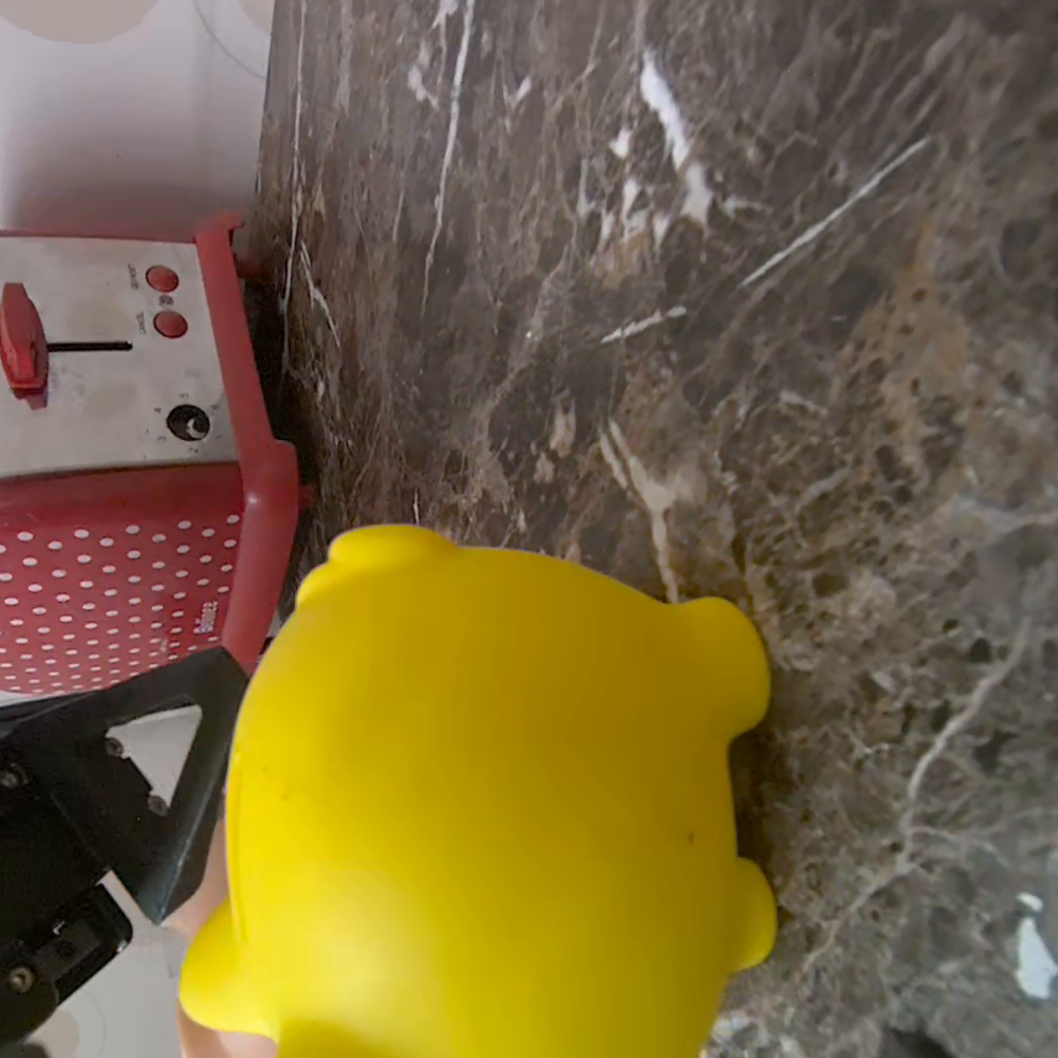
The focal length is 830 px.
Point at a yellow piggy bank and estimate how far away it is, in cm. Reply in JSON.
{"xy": [488, 919], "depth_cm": 12.8}
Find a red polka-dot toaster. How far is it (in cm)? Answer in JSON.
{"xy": [92, 471], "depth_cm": 39.0}
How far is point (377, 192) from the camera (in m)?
0.318
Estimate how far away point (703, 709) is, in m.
0.154
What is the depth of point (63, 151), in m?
0.485
